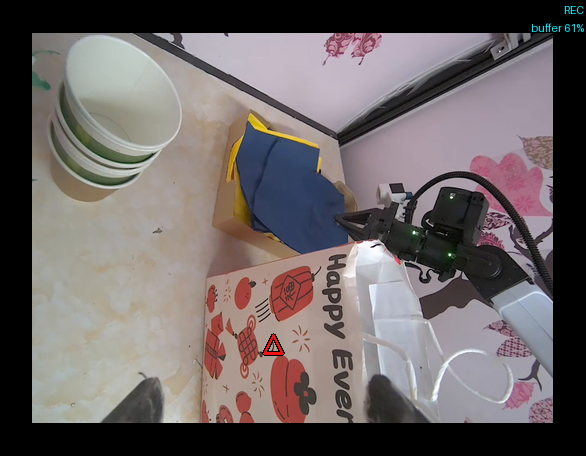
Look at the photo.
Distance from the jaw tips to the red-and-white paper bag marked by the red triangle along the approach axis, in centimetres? 14.3cm
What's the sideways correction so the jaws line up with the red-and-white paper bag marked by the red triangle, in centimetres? 1.4cm right
